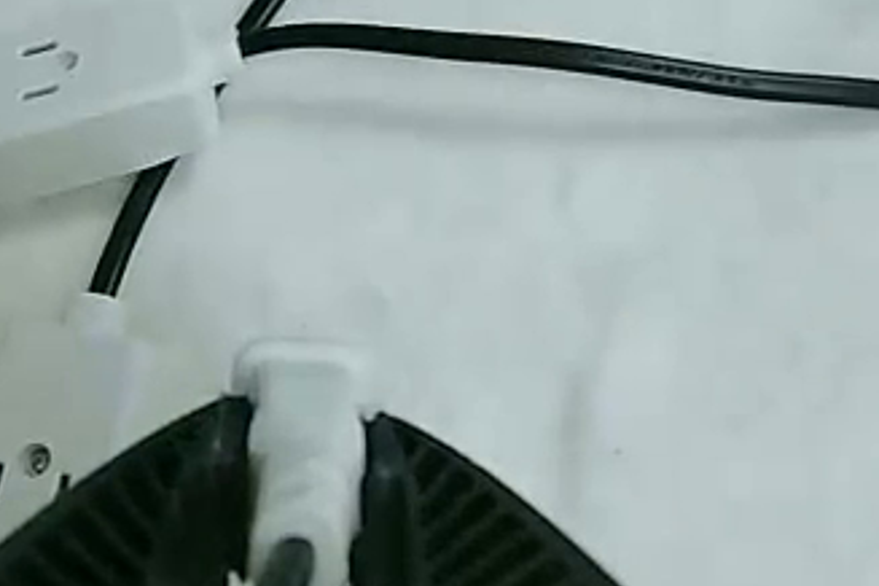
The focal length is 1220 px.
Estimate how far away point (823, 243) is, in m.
0.22
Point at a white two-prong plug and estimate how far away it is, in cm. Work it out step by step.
Location: (299, 396)
Endpoints: (254, 474), (361, 474)
Size in pixels = 361 - 254 = 107 px
True size ≈ 1.1 cm
Distance = focal length * true size / size in pixels = 1220 * 1.1 / 107 = 12.5 cm
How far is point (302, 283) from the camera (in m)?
0.23
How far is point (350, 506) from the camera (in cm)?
12.3
